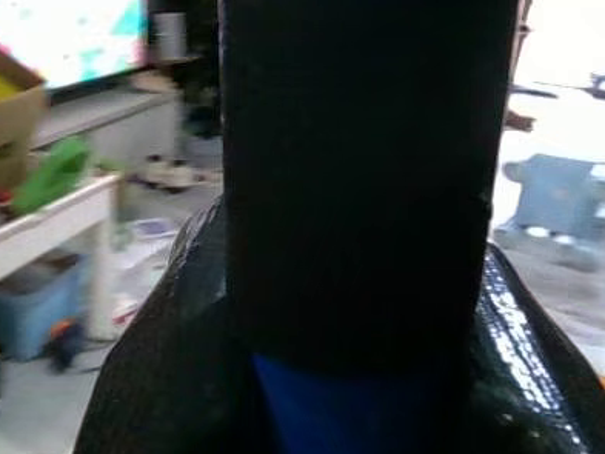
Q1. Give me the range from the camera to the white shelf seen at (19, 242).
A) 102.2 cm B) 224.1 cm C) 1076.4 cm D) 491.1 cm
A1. A) 102.2 cm

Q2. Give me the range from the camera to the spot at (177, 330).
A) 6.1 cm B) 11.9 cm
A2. A) 6.1 cm

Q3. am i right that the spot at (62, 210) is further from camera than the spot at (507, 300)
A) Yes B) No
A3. A) Yes

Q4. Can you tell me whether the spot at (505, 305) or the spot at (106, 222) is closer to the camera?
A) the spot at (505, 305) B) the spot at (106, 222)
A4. A) the spot at (505, 305)

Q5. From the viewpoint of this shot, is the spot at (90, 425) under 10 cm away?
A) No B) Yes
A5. B) Yes

